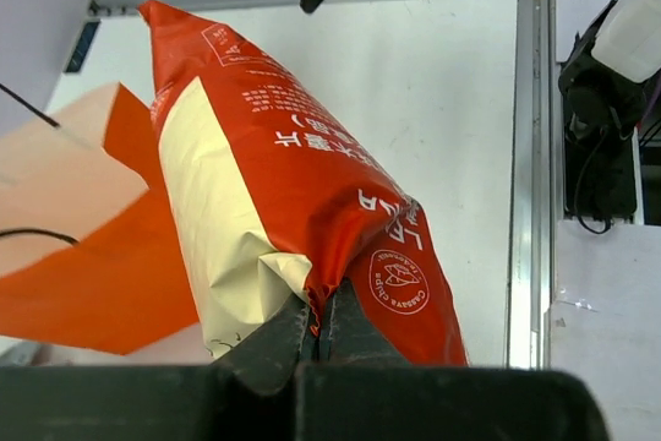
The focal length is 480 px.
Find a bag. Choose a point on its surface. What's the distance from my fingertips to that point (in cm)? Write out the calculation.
Where the fingertips would meet: pixel (328, 287), depth ≈ 14.9 cm
Bag: pixel (285, 210), depth ≈ 14.2 cm
Forward = object depth - fingertip depth = 14.2 - 14.9 = -0.7 cm
Right of the fingertips ≈ -1.2 cm
Down from the fingertips ≈ -2.4 cm
Distance = √(forward² + right² + down²) = √((-0.7)² + (-1.2)² + (-2.4)²) = 2.8 cm
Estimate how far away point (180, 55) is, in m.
0.208
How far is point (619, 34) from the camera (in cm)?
38.3
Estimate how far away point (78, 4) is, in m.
0.800
